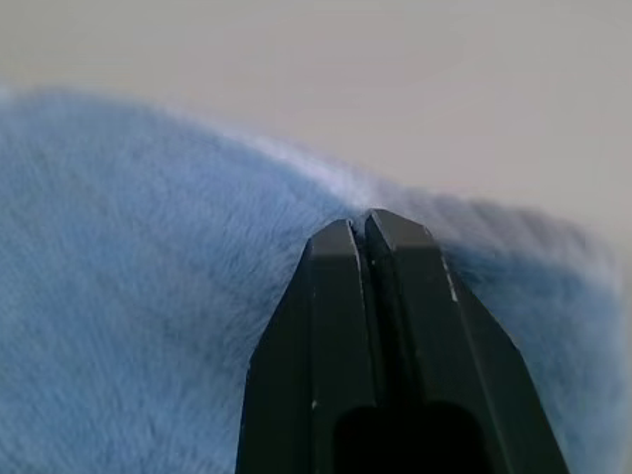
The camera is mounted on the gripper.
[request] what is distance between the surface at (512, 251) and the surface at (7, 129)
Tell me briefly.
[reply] 0.105 meters or so.
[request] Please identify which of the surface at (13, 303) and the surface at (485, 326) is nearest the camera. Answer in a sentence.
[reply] The surface at (485, 326) is in front.
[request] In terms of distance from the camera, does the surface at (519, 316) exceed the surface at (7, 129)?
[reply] no
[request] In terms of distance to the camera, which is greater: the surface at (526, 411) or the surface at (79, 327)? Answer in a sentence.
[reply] The surface at (79, 327) is more distant.
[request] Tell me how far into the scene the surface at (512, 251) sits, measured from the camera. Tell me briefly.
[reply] Maybe 0.090 meters.
